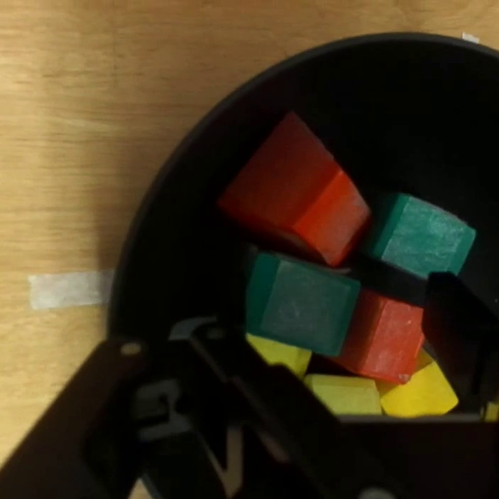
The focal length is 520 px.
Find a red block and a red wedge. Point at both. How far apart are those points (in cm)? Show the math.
Red block: at (391, 340), depth ≈ 17.3 cm
Red wedge: at (285, 178), depth ≈ 16.3 cm
Gap in the image plane ≈ 6.3 cm
Depth gap = 17.3 - 16.3 = 1.0 cm
Total distance = √(gap in the image plane² + depth gap²) = √(6.3² + 1.0²) = 6.4 cm
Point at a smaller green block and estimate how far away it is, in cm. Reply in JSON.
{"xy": [429, 238], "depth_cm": 17.5}
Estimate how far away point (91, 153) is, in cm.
19.3
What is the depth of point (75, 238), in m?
0.196
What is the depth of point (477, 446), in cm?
8.9
